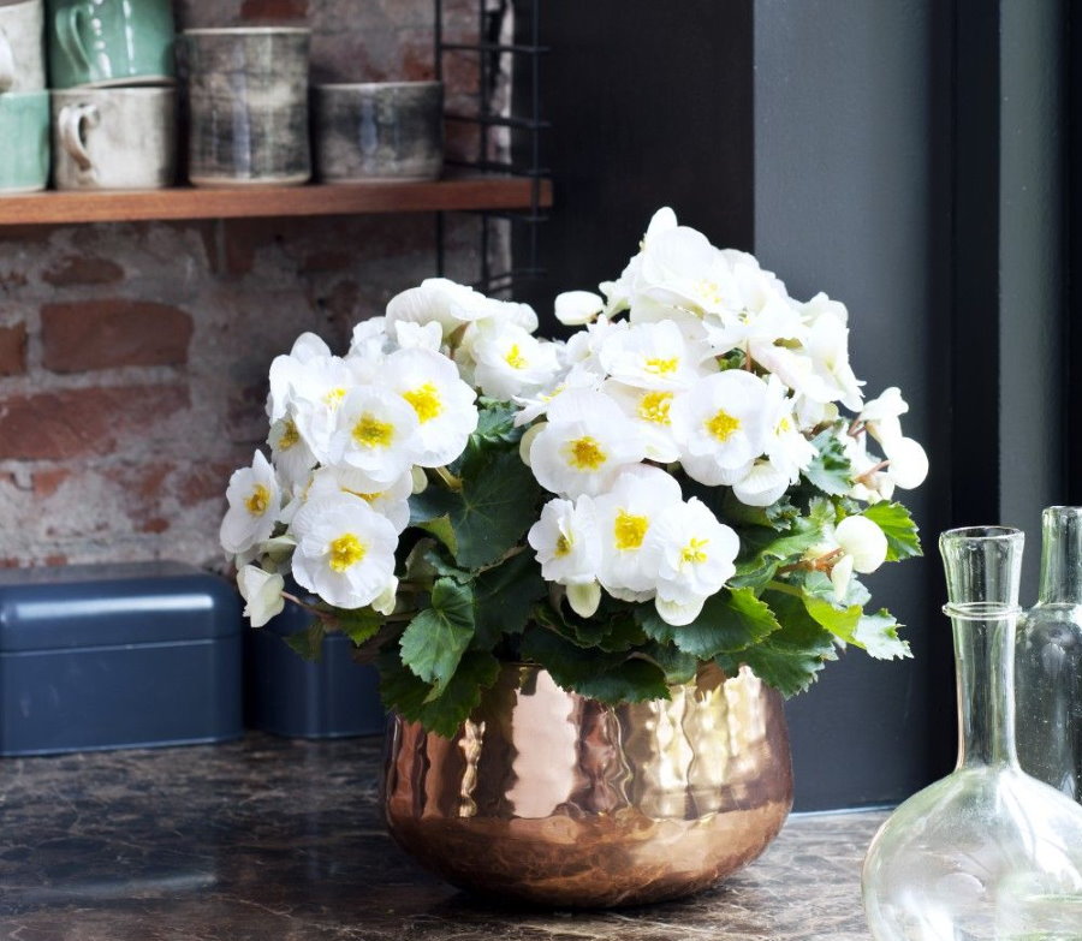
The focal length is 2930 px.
Q: What is the longest measurement of the copper pot seen at x=593, y=791? Round it.
A: ~0.2 m.
Q: distance from camera to the bottle neck seen at x=985, y=690? Round it.
A: ~1.5 m.
Q: Is the width of the grey ceramic cup seen at x=248, y=106 above 0.1 m? Return a boolean.
A: False
